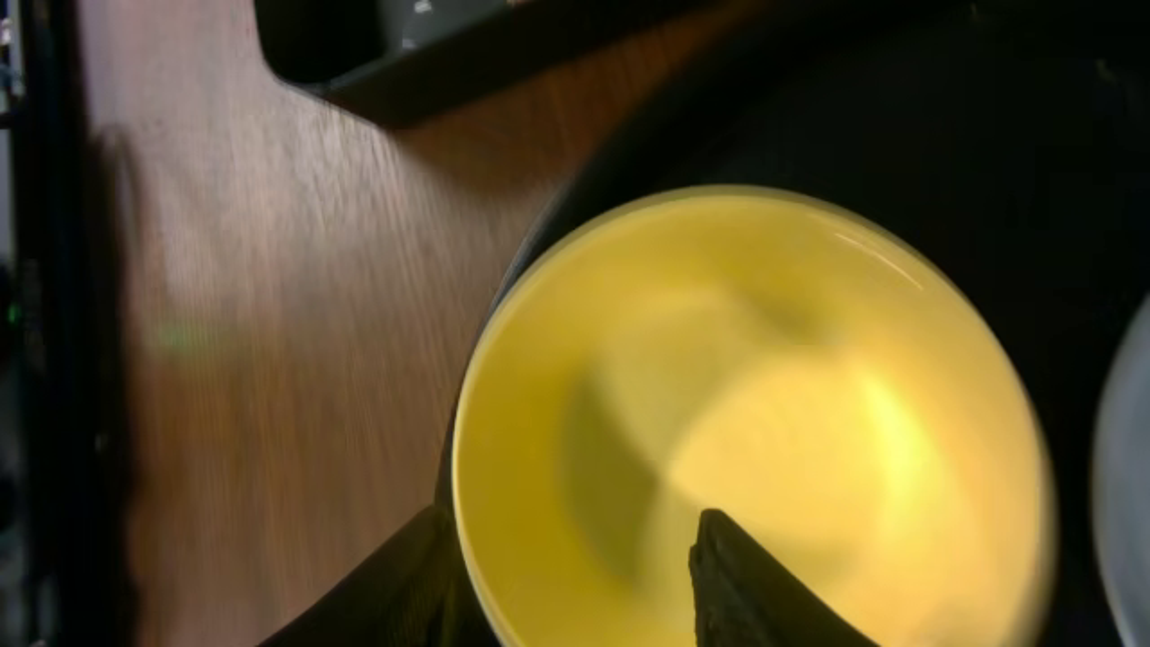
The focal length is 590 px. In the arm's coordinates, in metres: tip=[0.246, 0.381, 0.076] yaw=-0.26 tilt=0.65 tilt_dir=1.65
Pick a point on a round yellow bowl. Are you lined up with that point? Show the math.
Round yellow bowl: at (811, 414)
Going straight down, the gripper lands at: (635, 489)
Gap right in the picture ≈ 0.048 m
Gap up in the picture ≈ 0.021 m
Picture right, in the arm's axes = (cos(yaw), sin(yaw)) = (cos(-0.26), sin(-0.26)) = (0.966, -0.257)
Picture up, in the arm's axes = (-sin(yaw), cos(yaw)) = (0.257, 0.966)
Move = gap right × picture right + gap up × picture up = 0.048 × (0.966, -0.257) + 0.021 × (0.257, 0.966) = (0.052, 0.008) m
Goal = tip + move = (0.246, 0.381) + (0.052, 0.008) = (0.298, 0.389) m
Distance to move = √(0.052² + 0.008²) = 0.053 m
Lined up (within 0.02 m)? 0.053 ≥ 0.02, so no
